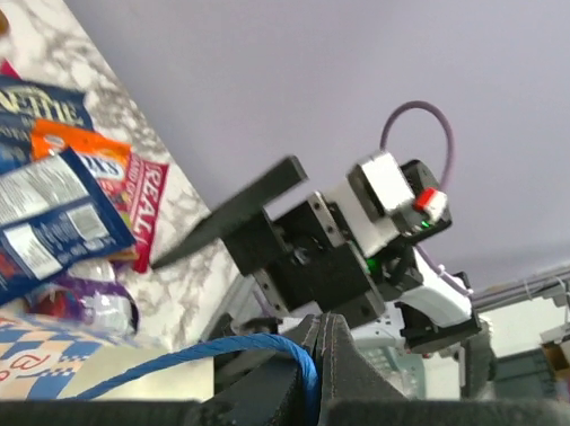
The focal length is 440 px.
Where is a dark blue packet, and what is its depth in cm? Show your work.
Pixel: (46, 215)
Endpoints: (10, 173), (57, 275)
Span in pixels = sqrt((57 - 10)**2 + (275 - 173)**2) = 112 px
Real span ~ 11.7 cm
Distance = focal length * real span / span in pixels = 440 * 11.7 / 112 = 46.0 cm
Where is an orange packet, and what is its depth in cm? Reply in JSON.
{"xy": [104, 156], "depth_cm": 57.6}
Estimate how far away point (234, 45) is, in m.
0.75
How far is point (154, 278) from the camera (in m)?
0.70
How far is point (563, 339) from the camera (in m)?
0.77
